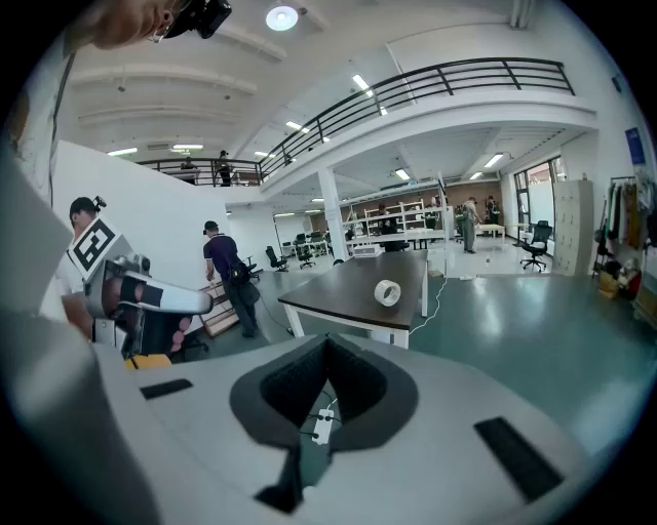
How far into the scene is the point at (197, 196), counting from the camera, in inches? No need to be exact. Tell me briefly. The point at (197, 196) sits 84 inches from the camera.
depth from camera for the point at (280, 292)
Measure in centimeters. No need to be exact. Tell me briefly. The estimated depth of the point at (280, 292) from the camera is 370 centimeters.
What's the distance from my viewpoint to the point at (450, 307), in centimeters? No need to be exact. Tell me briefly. Seen from the camera, the point at (450, 307) lies at a depth of 174 centimeters.
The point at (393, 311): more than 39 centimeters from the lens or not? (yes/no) Yes.
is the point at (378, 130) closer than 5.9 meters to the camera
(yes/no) Yes.
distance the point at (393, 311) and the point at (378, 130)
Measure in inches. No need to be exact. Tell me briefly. The distance from the point at (393, 311) to the point at (378, 130) is 128 inches.
